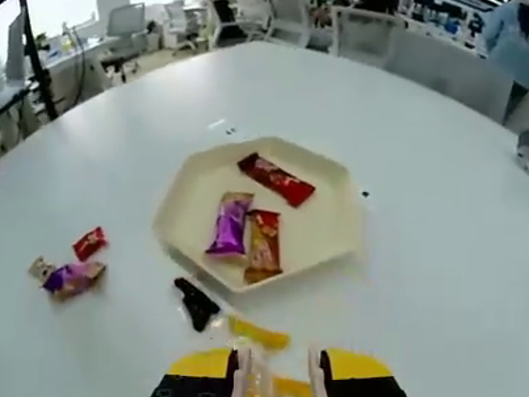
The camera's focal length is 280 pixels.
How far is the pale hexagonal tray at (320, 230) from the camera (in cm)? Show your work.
Physical span ≈ 21.7 cm
Edges: (162, 242), (350, 179)
Apparent span = √((350 − 162)² + (242 − 179)²) = 198 px
Distance = focal length × physical span / apparent span = 280 × 21.7 / 198 = 30.7 cm
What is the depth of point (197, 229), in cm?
27.8
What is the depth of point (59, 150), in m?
0.397
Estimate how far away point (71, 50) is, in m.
1.441
